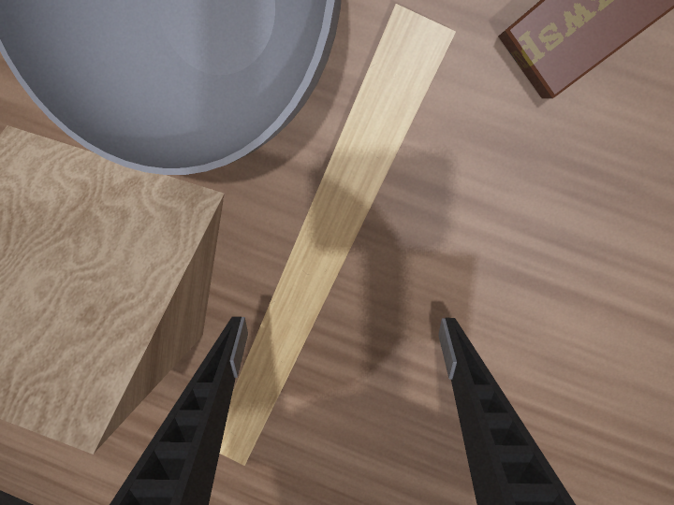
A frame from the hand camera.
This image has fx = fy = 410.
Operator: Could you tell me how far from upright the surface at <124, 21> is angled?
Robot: 53°
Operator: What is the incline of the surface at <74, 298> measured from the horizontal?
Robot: 45°
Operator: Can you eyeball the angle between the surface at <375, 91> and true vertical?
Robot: 90°
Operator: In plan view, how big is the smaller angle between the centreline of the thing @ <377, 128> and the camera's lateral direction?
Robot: 66°
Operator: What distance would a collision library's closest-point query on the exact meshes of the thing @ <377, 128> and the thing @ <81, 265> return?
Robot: 0.02 m
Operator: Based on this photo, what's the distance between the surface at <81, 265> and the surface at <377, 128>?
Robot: 0.11 m
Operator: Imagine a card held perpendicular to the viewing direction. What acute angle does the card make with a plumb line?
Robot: 67°
